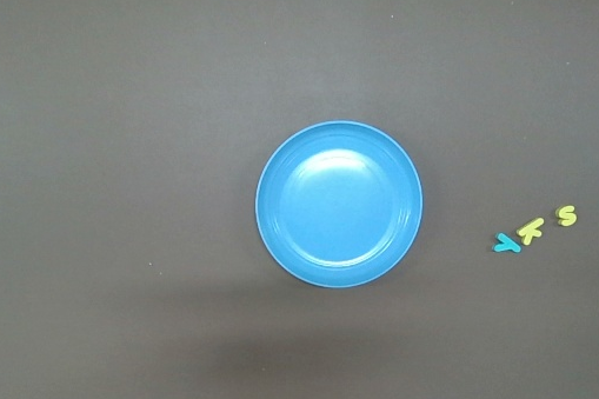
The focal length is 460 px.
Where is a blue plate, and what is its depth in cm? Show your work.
Pixel: (340, 194)
Edges: (255, 204), (421, 204)
Apparent span = 421 - 255 = 166 px
True span: about 19.7 cm
Depth = focal length * true span / apparent span = 460 * 19.7 / 166 = 54.6 cm
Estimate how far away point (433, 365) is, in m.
0.599
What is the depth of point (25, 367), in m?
0.611
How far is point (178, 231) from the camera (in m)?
0.575
